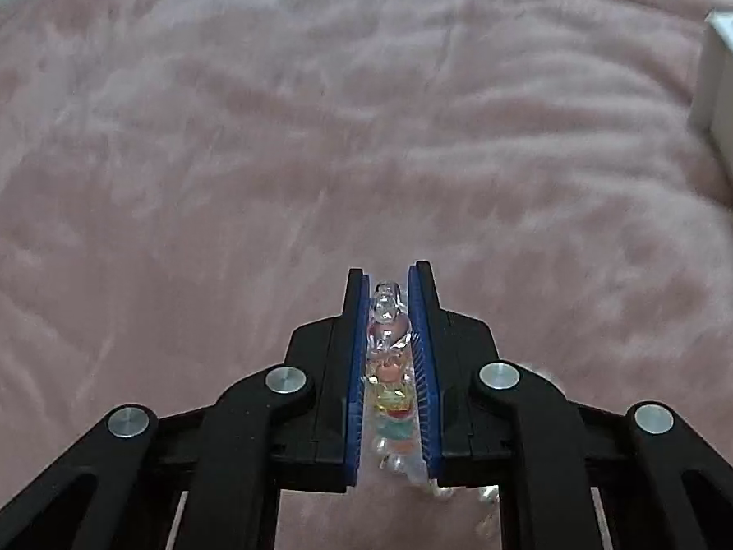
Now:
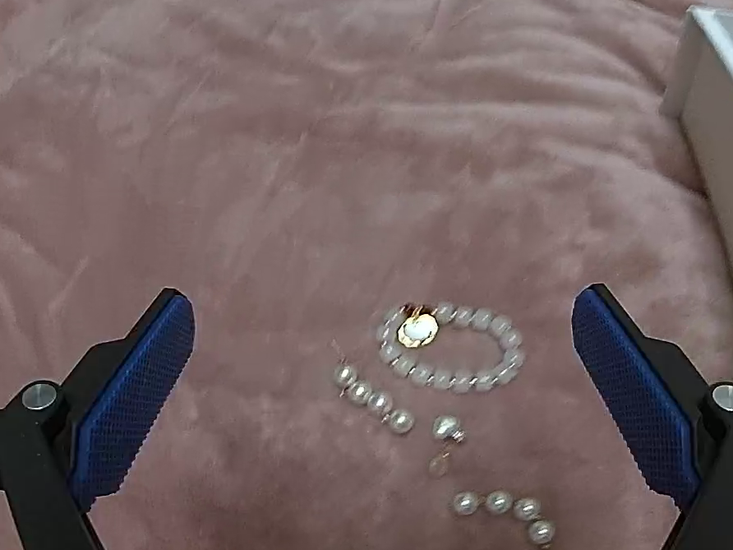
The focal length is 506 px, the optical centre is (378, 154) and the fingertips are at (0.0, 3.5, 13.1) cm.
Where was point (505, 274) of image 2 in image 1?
[544, 323]
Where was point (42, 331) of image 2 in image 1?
[71, 417]
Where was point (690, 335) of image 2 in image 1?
out of view
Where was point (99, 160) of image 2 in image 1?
[114, 234]
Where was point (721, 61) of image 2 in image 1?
out of view
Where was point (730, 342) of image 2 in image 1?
out of view
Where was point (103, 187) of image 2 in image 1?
[121, 262]
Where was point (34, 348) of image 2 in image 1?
[64, 432]
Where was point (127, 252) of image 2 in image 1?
[151, 331]
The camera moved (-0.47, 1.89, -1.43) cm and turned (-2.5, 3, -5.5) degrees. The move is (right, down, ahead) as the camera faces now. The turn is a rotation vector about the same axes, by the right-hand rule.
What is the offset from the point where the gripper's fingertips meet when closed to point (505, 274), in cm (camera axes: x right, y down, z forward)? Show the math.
Same point in image 1: (544, 323)
Lens distortion: too large to triangulate
Depth ≈ 26.5 cm
Right of the camera ≈ 7.0 cm
Down from the camera ≈ 6.5 cm
Offset = (right, down, depth) − fingertips = (7.0, 6.5, 26.5) − (0.0, 3.5, 13.1) = (7.0, 3.0, 13.4) cm
Would the fingertips close on that exact spot? no
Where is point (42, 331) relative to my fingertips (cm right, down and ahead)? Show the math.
Same point in image 1: (71, 417)
Lens distortion: too large to triangulate
Depth ≈ 22.2 cm
Right of the camera ≈ -18.6 cm
Down from the camera ≈ 9.8 cm
Offset = (right, down, depth) − fingertips = (-18.6, 9.8, 22.2) − (0.0, 3.5, 13.1) = (-18.6, 6.3, 9.1) cm
Would the fingertips close on that exact spot? no
